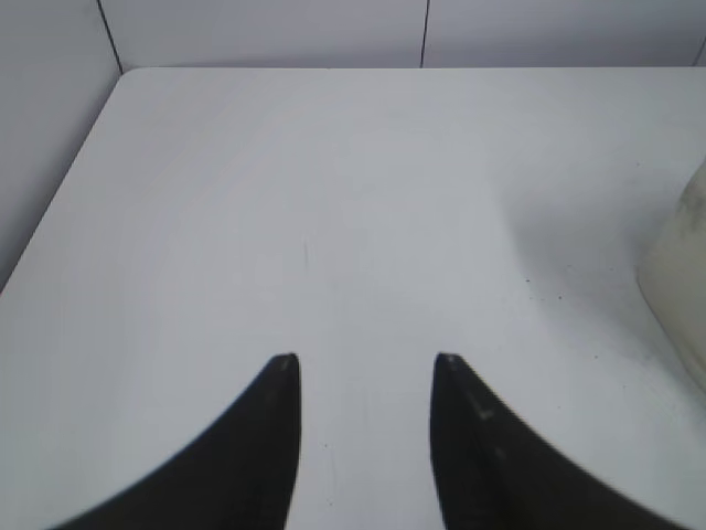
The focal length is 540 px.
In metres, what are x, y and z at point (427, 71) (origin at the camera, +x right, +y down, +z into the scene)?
(0.096, -0.226, 0.700)

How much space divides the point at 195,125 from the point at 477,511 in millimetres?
599

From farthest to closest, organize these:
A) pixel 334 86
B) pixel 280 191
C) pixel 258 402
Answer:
pixel 334 86 > pixel 280 191 > pixel 258 402

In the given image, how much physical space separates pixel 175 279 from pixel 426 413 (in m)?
0.234

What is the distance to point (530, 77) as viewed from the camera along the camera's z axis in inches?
27.05

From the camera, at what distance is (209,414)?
14.90 inches

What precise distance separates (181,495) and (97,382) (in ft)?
1.222

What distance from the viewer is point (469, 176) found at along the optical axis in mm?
556

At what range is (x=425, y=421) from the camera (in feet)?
1.230

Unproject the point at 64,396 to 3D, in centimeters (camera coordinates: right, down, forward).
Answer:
(-20.4, 10.6, 38.7)

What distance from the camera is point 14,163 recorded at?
1.683 ft

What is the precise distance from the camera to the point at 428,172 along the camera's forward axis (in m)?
0.560

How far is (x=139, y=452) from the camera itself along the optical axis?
0.361 m

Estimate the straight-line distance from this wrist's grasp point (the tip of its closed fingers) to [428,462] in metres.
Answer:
0.262

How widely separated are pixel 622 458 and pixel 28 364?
1.387ft

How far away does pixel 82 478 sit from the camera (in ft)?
1.146

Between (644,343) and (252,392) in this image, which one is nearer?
(252,392)

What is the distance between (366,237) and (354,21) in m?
0.350

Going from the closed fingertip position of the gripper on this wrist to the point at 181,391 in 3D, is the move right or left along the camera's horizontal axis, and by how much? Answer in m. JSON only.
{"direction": "left", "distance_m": 0.125}

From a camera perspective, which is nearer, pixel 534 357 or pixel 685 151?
pixel 534 357

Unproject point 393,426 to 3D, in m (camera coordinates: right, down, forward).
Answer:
(0.028, 0.123, 0.372)

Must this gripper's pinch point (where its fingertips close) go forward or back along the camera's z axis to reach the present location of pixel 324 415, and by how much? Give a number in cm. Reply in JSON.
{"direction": "forward", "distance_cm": 25.8}

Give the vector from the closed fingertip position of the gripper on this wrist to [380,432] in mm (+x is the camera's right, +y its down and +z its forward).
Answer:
(16, 90, 250)

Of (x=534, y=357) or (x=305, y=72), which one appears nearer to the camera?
(x=534, y=357)

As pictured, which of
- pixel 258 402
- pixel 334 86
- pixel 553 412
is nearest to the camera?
pixel 258 402

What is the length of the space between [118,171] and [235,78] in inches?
8.17

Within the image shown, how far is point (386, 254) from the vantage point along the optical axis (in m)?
0.481
